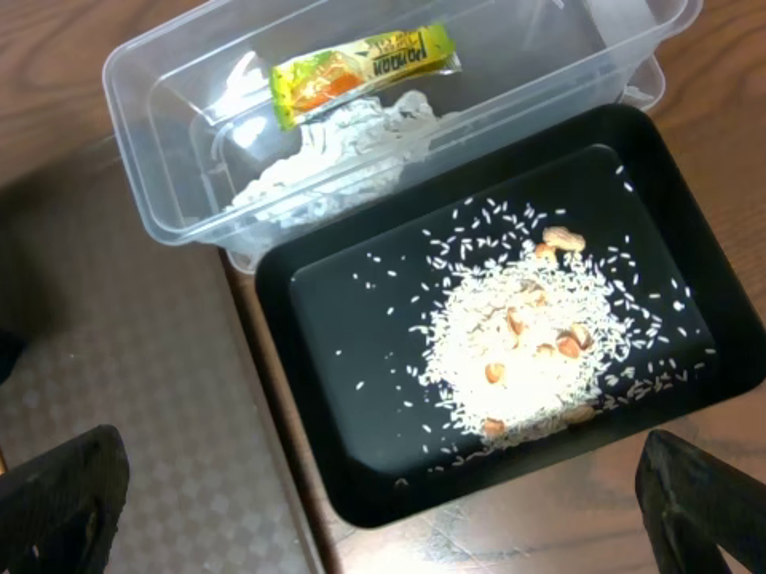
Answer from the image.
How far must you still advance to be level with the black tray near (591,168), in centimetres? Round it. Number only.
29
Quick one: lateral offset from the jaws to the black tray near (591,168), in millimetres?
147 right
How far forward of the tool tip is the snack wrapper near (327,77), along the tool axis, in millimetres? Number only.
318
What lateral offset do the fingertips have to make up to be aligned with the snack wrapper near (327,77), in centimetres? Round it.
4 left
